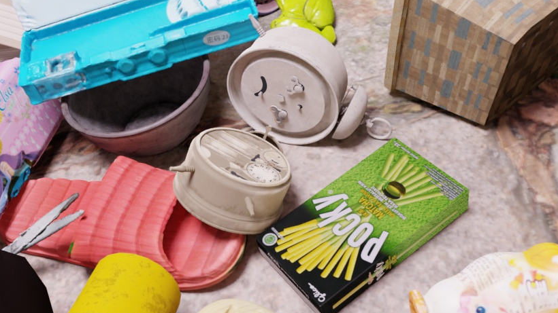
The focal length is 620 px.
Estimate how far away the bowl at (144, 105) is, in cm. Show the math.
Edges: (62, 113), (210, 69)
Actual span ≈ 15.0 cm
Span in pixels = √((210 - 62)² + (113 - 69)²) = 154 px
Distance from the camera = focal length · actual span / span in pixels = 620 · 15.0 / 154 = 60.4 cm
